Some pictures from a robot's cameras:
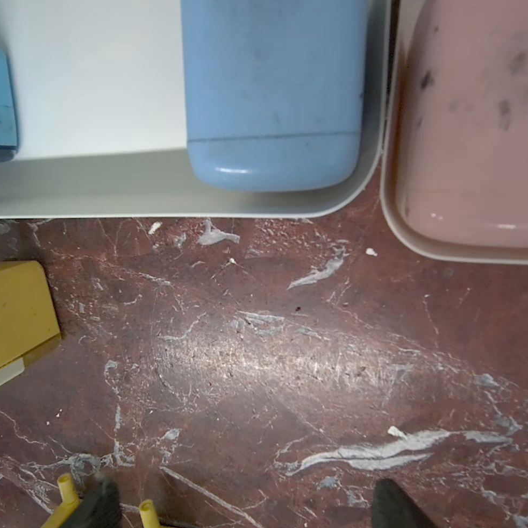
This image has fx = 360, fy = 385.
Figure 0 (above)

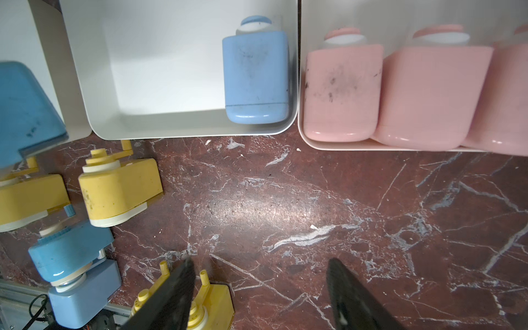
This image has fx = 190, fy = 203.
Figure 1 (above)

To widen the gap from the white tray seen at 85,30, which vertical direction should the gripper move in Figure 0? down
